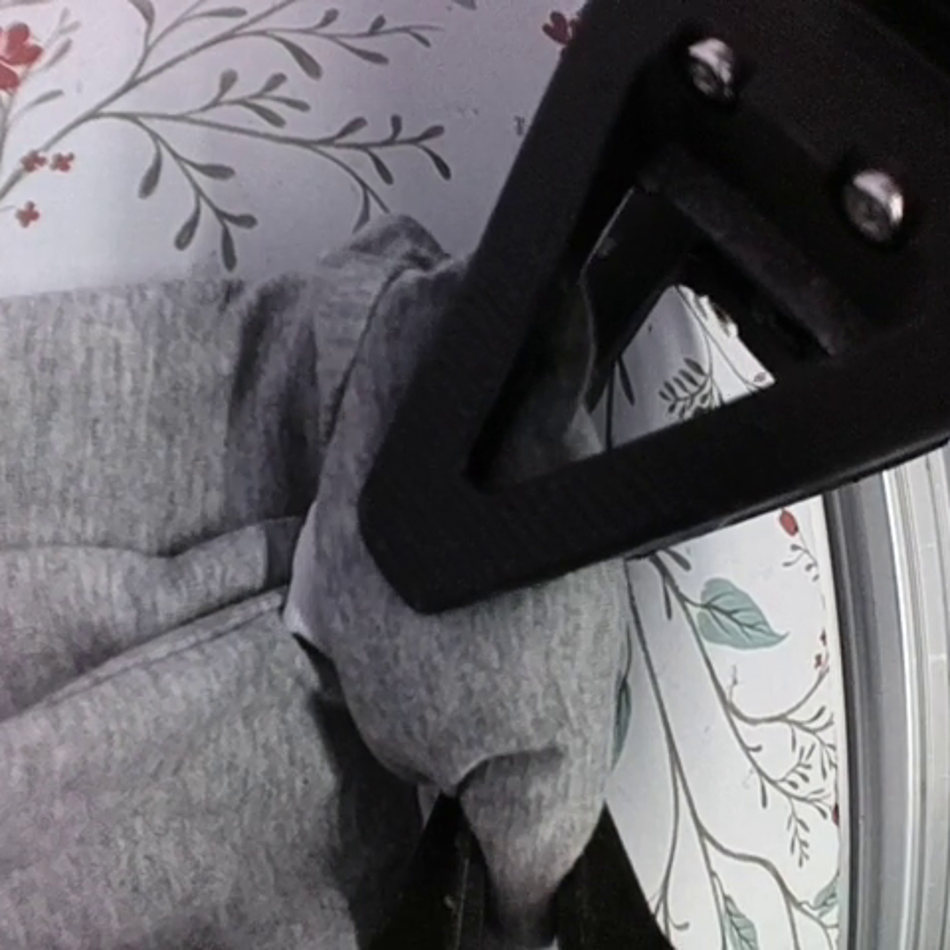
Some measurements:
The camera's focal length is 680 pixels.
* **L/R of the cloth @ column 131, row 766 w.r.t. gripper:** Left
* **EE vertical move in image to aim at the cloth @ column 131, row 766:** Up
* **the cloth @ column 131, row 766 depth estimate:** 6.7 cm
